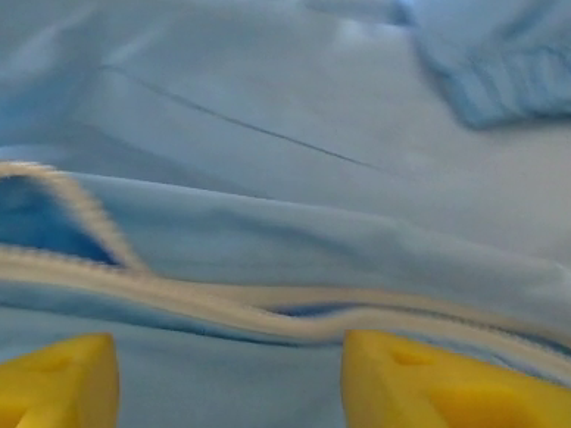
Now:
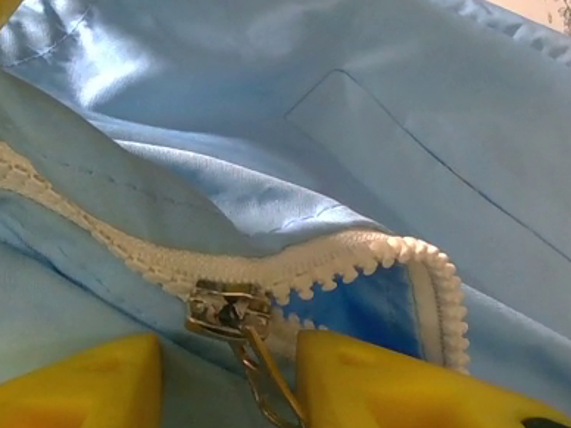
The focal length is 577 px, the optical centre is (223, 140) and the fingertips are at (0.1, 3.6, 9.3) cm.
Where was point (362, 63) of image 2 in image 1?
[120, 56]
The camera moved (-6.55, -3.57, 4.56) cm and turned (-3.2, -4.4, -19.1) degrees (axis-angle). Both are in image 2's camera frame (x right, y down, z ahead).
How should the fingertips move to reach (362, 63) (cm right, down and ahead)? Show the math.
Match in image 1: (120, 56)
Lens distortion: small
Corrected for the turn = (120, 56) rotated by (3.2, 4.4, 19.1) degrees = (202, 2)
Parallax in x = 202 − 362 = -160 px
Pixels from centre = 202 − 223 = -21 px
Depth = (focal length × move right − pixels from centre × move ahead) / parallax = (577 × (-6.55) − (-21) × 4.56) / (-160) = (-3779.35 − (-95.76)) / (-160) = -3683.59 / (-160) = 23.0 cm
Right of the camera = (x − centre x) × depth / focal length = (362 − 223) × 23.0 / 577 = 5.5 cm
Down from the camera = (y − centre y) × depth / focal length = (63 − 140) × 23.0 / 577 = -3.1 cm
Offset = (right, down, depth) − fingertips = (5.5, -3.1, 23.0) − (0.1, 3.6, 9.3) = (5.4, -6.7, 13.7) cm
Between the fingers? no
